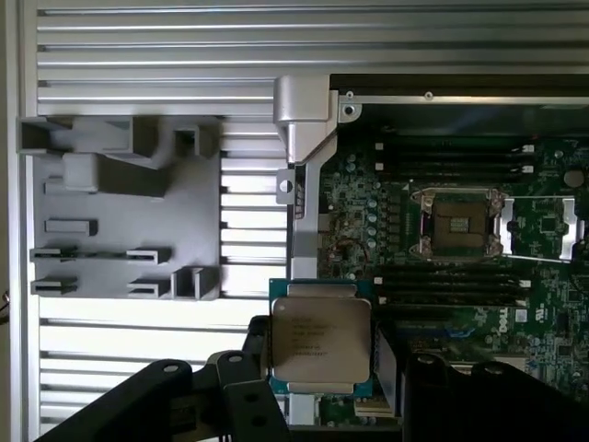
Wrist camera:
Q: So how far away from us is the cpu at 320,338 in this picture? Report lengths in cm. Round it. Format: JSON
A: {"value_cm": 14}
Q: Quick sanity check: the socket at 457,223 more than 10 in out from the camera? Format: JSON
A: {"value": true}
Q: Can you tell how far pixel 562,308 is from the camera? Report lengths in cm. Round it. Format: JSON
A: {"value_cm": 37}
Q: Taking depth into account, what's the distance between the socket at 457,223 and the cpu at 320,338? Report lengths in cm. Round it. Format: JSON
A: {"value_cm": 28}
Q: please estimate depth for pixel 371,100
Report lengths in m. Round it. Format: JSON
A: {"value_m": 0.23}
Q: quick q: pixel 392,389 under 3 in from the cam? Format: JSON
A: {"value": false}
